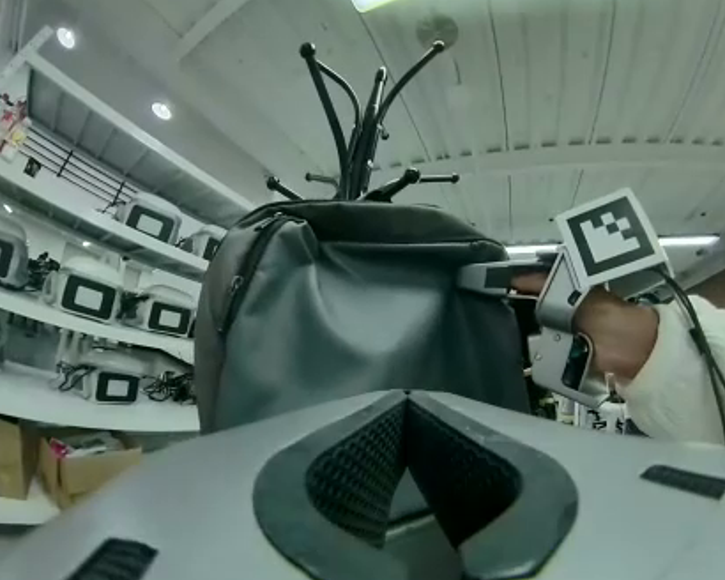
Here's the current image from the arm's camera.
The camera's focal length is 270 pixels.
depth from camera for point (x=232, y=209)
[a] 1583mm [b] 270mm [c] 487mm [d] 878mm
[a]
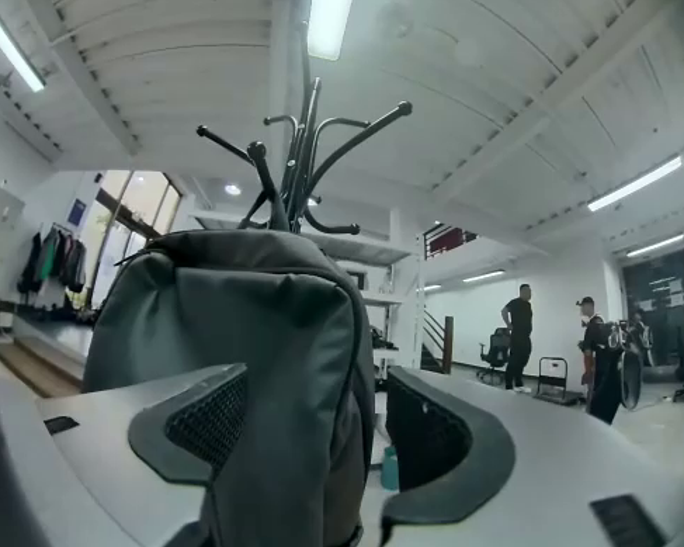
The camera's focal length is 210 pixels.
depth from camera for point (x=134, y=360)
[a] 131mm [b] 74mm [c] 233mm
[a]
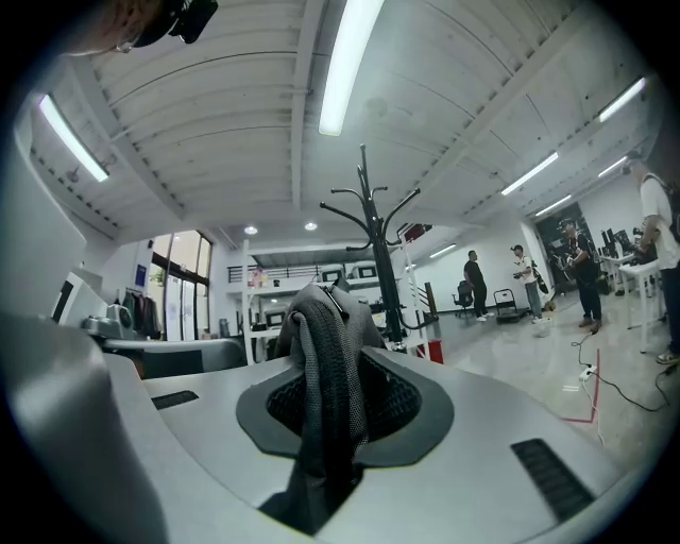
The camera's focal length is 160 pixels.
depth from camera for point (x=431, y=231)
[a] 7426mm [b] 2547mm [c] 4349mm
[c]
